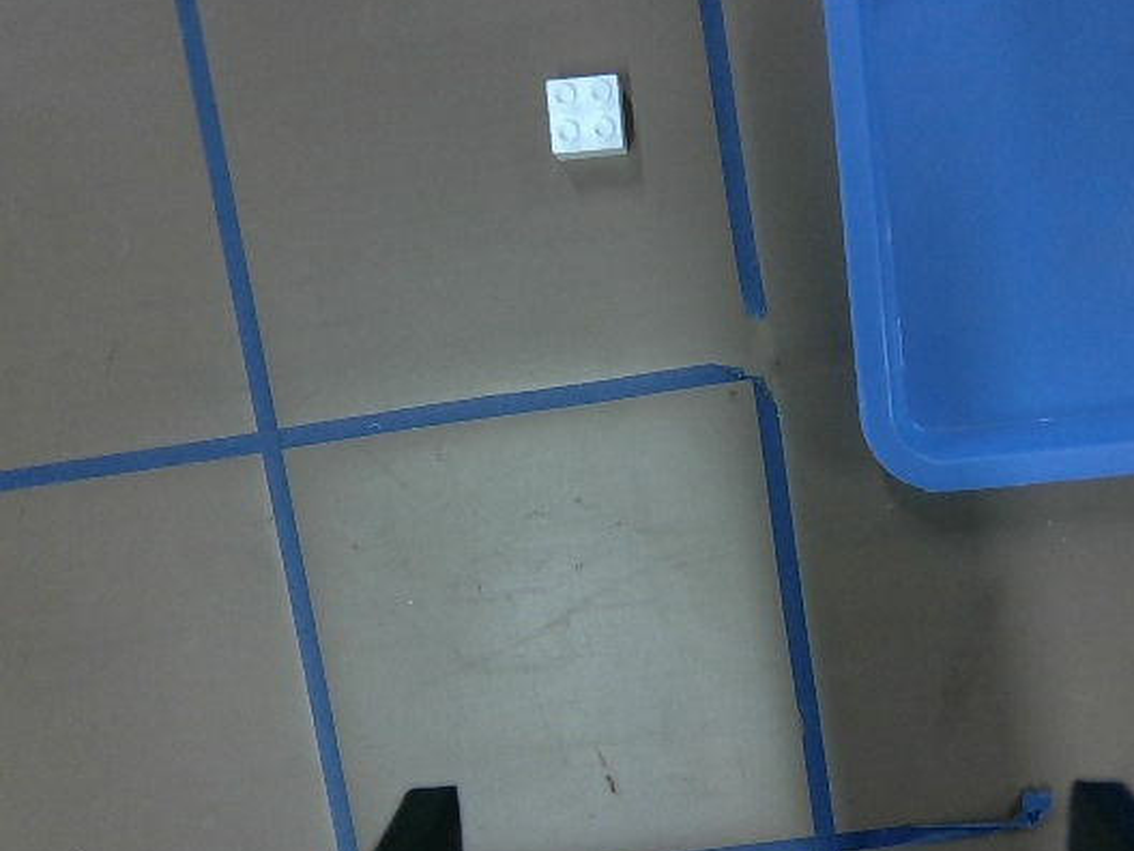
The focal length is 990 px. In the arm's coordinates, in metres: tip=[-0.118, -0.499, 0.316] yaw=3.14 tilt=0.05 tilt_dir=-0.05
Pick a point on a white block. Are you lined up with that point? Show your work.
White block: at (585, 102)
Where the gripper would land: (749, 489)
Offset right in the image ≈ -0.073 m
Offset up in the image ≈ 0.179 m
Image right, in the arm's axes = (cos(yaw), sin(yaw)) = (cos(3.14), sin(3.14)) = (-1.000, 0.002)
Image up, in the arm's axes = (-sin(yaw), cos(yaw)) = (-0.002, -1.000)
Move = offset right × image right + offset up × image up = -0.073 × (-1.000, 0.002) + 0.179 × (-0.002, -1.000) = (0.073, -0.179) m
Goal = tip + move = (-0.118, -0.499) + (0.073, -0.179) = (-0.045, -0.678) m
Distance to move = √(0.073² + (-0.179)²) = 0.193 m
Lined up (within 0.02 m)? 0.193 ≥ 0.02, so no
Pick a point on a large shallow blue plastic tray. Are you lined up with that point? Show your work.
Large shallow blue plastic tray: at (1105, 121)
Where the gripper would land: (749, 489)
Offset right in the image ≈ 0.162 m
Offset up in the image ≈ 0.167 m
Image right, in the arm's axes = (cos(yaw), sin(yaw)) = (cos(3.14), sin(3.14)) = (-1.000, 0.002)
Image up, in the arm's axes = (-sin(yaw), cos(yaw)) = (-0.002, -1.000)
Move = offset right × image right + offset up × image up = 0.162 × (-1.000, 0.002) + 0.167 × (-0.002, -1.000) = (-0.162, -0.167) m
Goal = tip + move = (-0.118, -0.499) + (-0.162, -0.167) = (-0.280, -0.666) m
Distance to move = √((-0.162)² + (-0.167)²) = 0.233 m
Lined up (within 0.02 m)? 0.233 ≥ 0.02, so no
